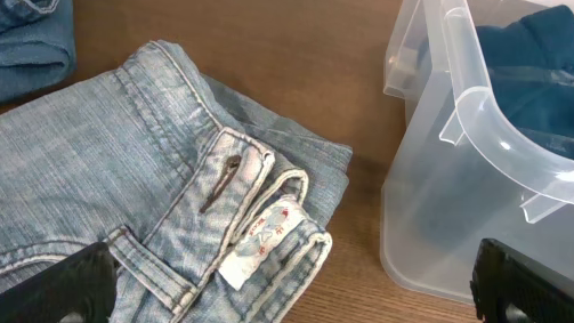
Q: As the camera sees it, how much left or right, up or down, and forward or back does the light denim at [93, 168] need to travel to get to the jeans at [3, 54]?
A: 8.2 centimeters to the left, 6.8 centimeters up, 4.4 centimeters forward
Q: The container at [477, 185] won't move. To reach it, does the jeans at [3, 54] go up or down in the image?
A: Down
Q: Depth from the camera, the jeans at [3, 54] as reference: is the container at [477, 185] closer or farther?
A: Closer
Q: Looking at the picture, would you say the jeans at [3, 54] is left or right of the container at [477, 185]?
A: Left
